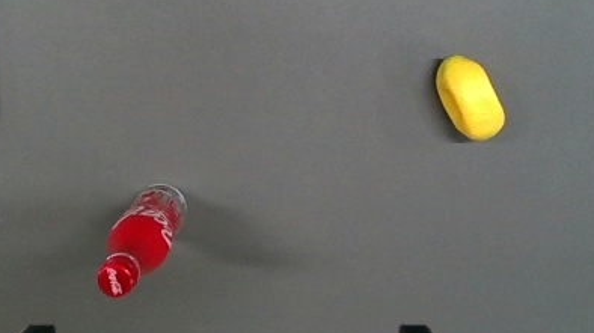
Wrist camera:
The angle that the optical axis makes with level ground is 77°.
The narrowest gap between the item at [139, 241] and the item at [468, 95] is 27 cm.
